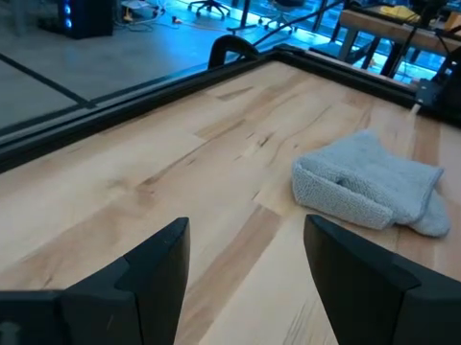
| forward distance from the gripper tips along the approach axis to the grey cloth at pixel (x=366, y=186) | 0.186 m. |
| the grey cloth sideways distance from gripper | 0.135 m to the right. |
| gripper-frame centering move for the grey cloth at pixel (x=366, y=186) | 0.135 m to the right / 0.058 m down. |
